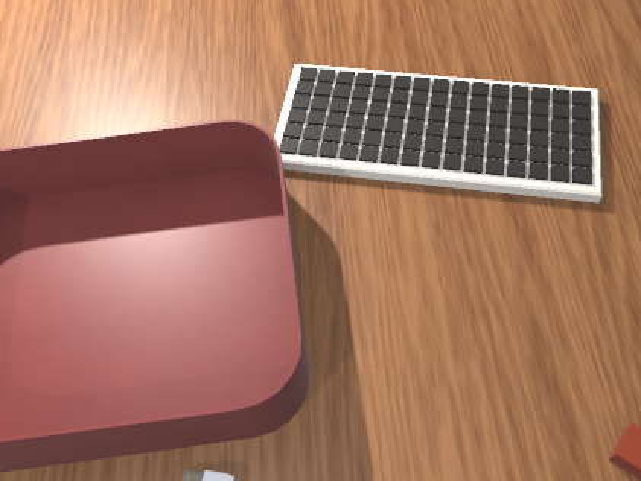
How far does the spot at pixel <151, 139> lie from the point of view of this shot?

55.8cm

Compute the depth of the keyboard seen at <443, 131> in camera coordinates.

60.0cm

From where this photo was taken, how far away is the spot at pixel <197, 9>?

74.2cm

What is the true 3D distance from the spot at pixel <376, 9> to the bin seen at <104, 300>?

43.6cm

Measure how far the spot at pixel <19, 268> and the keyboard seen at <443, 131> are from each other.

40.4cm

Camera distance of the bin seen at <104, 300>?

53.4cm

